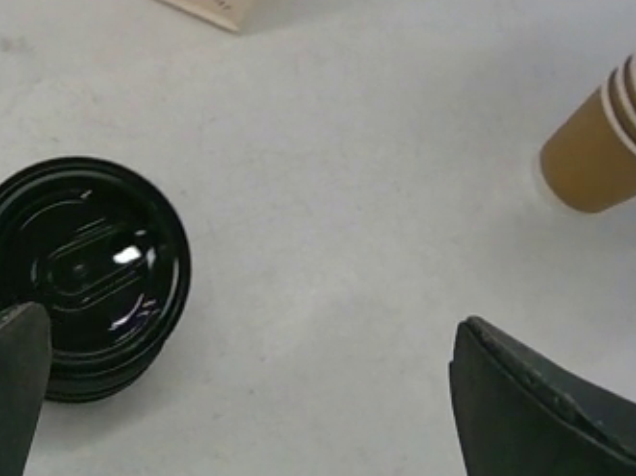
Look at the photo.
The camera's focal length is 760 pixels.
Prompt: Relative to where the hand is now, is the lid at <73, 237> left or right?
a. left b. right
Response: a.

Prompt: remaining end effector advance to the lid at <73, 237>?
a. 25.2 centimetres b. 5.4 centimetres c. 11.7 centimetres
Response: c.

